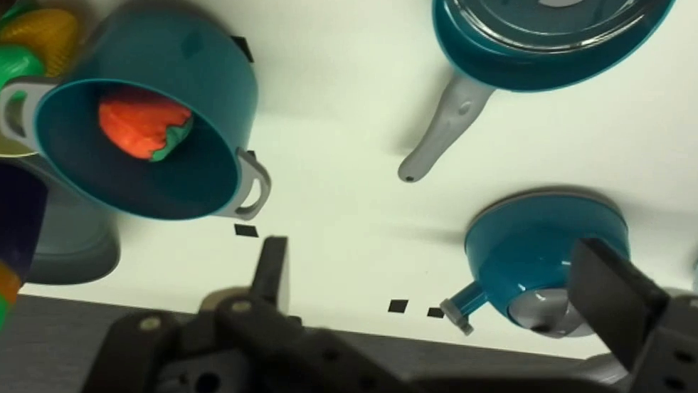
### the camera and the pan at (537, 75) less than 10 centimeters apart? Return a boolean.
false

### How far into the scene is the blue pot at (210, 80), counting from the camera, in centimeters? A rough figure will do.
28 centimeters

### how about the toy strawberry at (139, 122), is it farther than 20 centimeters from the camera
Return a boolean.
true

### Is the point at (516, 192) nearer to the point the photo was taken from than the point at (119, 57)? Return a boolean.
false

